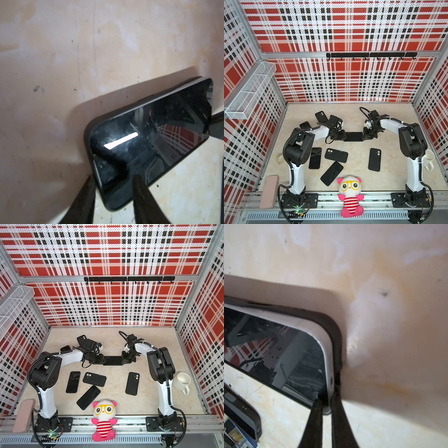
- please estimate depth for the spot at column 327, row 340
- About 0.066 m
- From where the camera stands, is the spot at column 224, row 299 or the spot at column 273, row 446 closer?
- The spot at column 224, row 299
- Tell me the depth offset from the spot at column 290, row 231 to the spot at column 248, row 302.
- About 0.025 m
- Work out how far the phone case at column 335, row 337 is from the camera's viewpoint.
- About 0.064 m
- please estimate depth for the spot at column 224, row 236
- About 0.070 m
